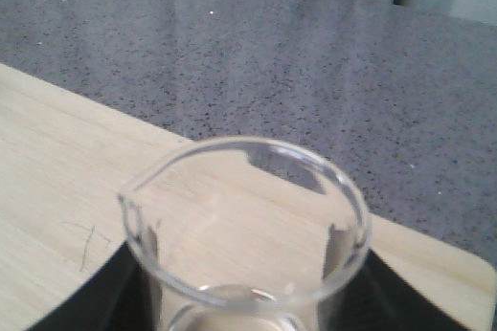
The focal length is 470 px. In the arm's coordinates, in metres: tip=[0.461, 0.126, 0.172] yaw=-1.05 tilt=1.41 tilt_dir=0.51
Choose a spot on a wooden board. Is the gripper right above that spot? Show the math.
Wooden board: pixel (35, 159)
Where the gripper would land: (247, 308)
Offset right in the picture ≈ -0.087 m
Offset up in the picture ≈ 0.084 m
Picture right, in the arm's axes = (cos(yaw), sin(yaw)) = (cos(-1.05), sin(-1.05)) = (0.498, -0.867)
Picture up, in the arm's axes = (-sin(yaw), cos(yaw)) = (0.867, 0.498)
Move = offset right * picture right + offset up * picture up = -0.087 * (0.498, -0.867) + 0.084 * (0.867, 0.498) = (0.030, 0.117) m
Target = tip + move = (0.461, 0.126) + (0.030, 0.117) = (0.491, 0.243) m
Distance to move = sqrt(0.030^2 + 0.117^2) = 0.121 m
Lined up (within 0.02 m)? 0.121 >= 0.02, so no
